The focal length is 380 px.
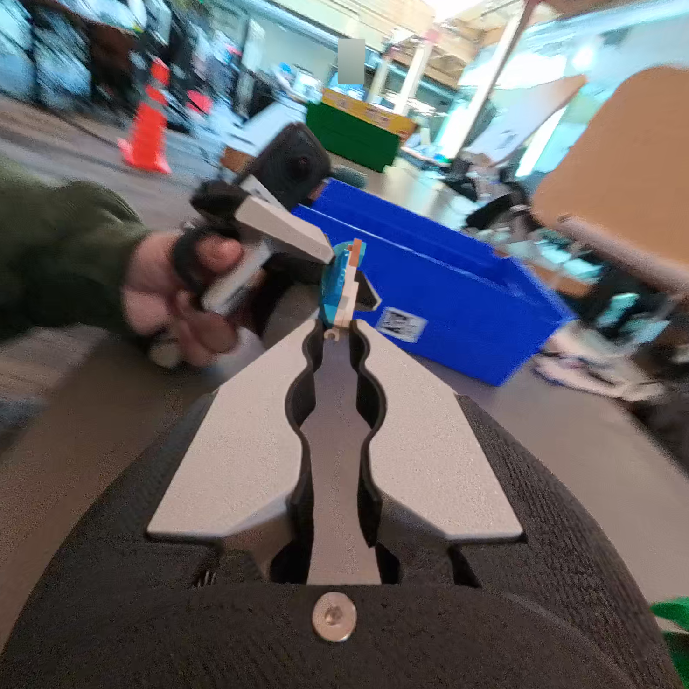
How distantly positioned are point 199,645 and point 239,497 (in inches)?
0.98

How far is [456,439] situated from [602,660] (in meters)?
0.04

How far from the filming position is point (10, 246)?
0.22 meters

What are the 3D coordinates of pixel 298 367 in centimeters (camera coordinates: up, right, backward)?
(-0.7, -1.3, -10.5)

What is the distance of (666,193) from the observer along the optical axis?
1.639 ft

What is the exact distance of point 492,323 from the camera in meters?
0.37

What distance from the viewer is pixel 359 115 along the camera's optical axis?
41.04 inches

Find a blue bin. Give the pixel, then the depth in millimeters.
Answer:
(447, 286), 355 millimeters

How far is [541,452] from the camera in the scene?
0.34 metres

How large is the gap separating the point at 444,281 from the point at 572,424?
0.22 m

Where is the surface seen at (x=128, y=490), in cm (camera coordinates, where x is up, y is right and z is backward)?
(-2.8, -4.1, -7.0)

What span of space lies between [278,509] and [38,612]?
3.7 centimetres

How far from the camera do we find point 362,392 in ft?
0.34

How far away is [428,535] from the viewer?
0.210 ft

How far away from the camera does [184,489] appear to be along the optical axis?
0.07m
